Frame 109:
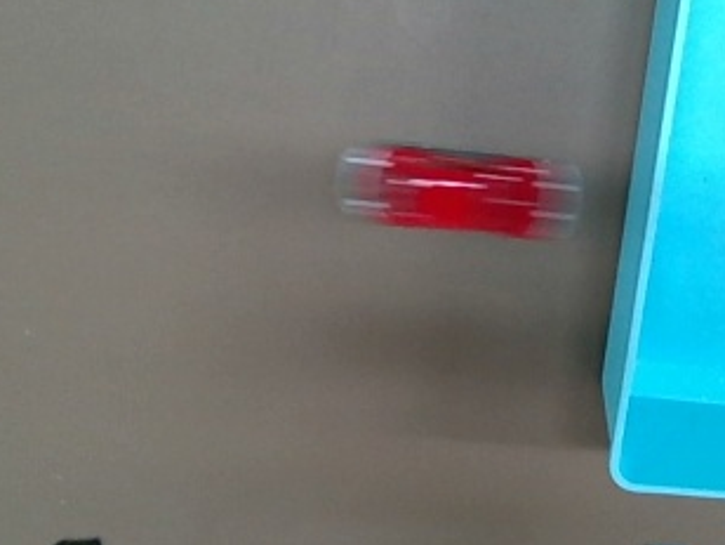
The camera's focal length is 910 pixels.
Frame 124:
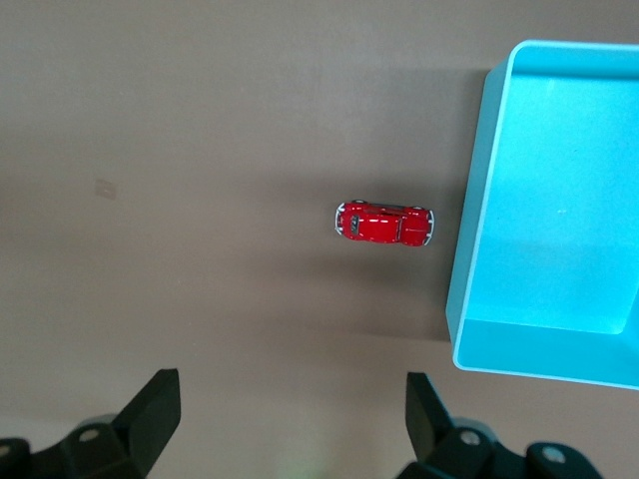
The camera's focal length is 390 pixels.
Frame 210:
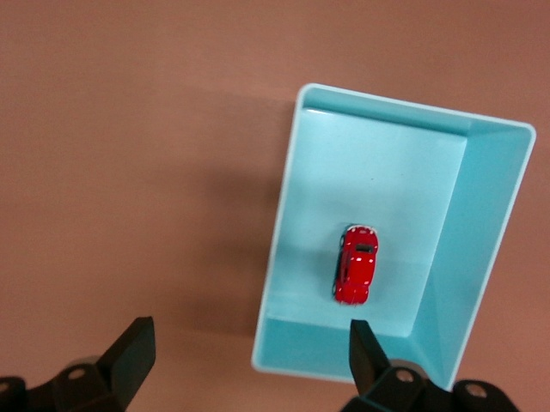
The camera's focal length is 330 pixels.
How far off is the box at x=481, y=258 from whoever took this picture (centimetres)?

The depth is 37.2 cm.

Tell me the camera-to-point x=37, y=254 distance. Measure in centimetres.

Point x=37, y=254 sits about 44.9 cm away.

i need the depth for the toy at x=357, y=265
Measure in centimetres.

It's roughly 42.4 cm from the lens.

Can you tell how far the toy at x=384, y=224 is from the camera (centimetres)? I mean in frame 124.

Estimated at 43.1 cm.

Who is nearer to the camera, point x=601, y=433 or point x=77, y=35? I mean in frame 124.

It's point x=77, y=35.

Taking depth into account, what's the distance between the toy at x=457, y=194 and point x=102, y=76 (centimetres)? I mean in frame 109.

21.7 cm

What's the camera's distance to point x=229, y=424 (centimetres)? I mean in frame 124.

59.0 cm or so.

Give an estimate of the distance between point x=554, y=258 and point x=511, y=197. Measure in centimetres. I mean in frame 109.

Estimated: 5.6 cm.

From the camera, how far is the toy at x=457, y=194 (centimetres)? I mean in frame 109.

Maybe 48.5 cm.

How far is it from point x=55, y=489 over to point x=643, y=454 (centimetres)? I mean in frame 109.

I get 36.9 cm.

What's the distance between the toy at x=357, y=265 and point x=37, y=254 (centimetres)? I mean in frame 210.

I'd say 43.0 cm.

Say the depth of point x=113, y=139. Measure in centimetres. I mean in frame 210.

I'd say 42.1 cm.

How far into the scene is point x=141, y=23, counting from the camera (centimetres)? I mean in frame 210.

It's about 39.4 cm away.

